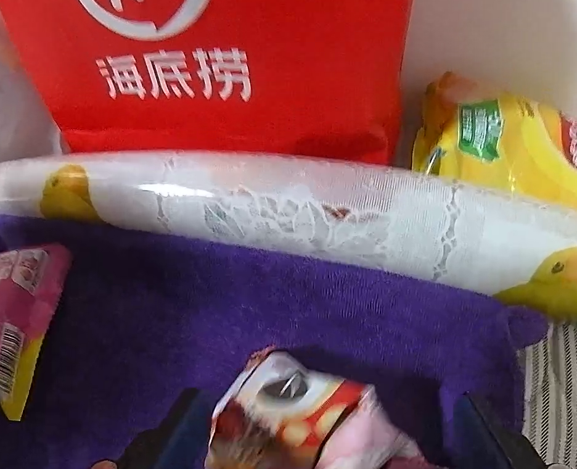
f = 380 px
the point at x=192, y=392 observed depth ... 9.7 centimeters.
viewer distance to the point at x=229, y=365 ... 16.7 centimeters.
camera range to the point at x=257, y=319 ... 17.2 centimeters.
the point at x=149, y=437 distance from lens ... 7.8 centimeters.
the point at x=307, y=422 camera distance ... 10.6 centimeters.
